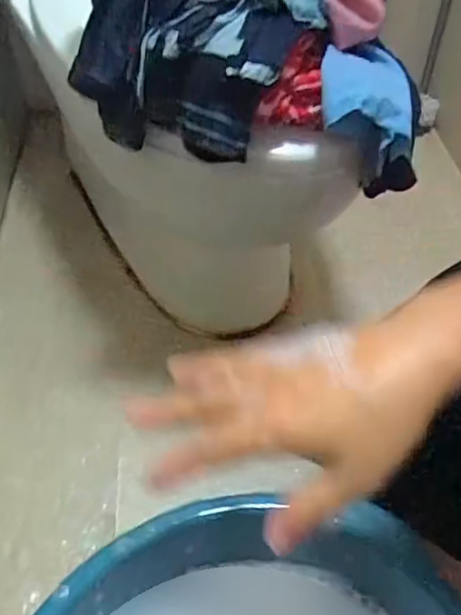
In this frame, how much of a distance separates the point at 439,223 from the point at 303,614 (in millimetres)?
703

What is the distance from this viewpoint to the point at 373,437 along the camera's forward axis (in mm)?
270

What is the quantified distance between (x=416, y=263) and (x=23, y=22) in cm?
66.1

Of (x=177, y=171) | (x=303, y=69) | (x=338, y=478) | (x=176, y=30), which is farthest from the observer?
(x=177, y=171)

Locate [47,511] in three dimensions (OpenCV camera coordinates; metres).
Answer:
(-0.204, 0.229, 0.696)

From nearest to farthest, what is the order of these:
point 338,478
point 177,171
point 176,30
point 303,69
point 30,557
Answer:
point 338,478, point 176,30, point 303,69, point 177,171, point 30,557

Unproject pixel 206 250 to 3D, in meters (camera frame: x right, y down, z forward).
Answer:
(-0.026, -0.065, 0.654)

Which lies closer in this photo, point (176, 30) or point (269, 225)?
point (176, 30)

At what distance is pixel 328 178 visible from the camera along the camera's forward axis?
532 mm

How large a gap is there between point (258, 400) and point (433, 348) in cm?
8.9

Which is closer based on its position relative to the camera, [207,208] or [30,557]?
[207,208]

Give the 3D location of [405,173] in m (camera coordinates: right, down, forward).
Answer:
(0.162, -0.124, 0.523)

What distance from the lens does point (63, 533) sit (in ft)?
2.249

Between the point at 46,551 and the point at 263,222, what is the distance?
0.426 metres

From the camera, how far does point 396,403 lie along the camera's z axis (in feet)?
0.892

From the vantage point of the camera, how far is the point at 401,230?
3.218 feet

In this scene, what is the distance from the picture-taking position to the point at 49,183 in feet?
3.267

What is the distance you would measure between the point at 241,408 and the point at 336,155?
0.299 m

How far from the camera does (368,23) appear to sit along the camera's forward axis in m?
0.489

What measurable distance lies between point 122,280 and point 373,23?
0.615m

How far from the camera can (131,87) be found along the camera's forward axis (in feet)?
1.605

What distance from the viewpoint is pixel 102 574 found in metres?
0.455

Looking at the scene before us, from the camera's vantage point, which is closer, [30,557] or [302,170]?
[302,170]
